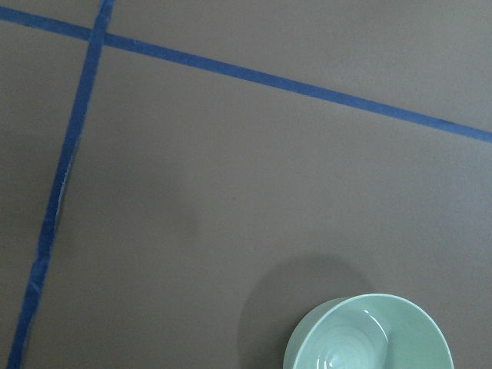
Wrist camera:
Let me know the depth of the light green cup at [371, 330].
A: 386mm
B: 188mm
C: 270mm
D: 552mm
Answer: C
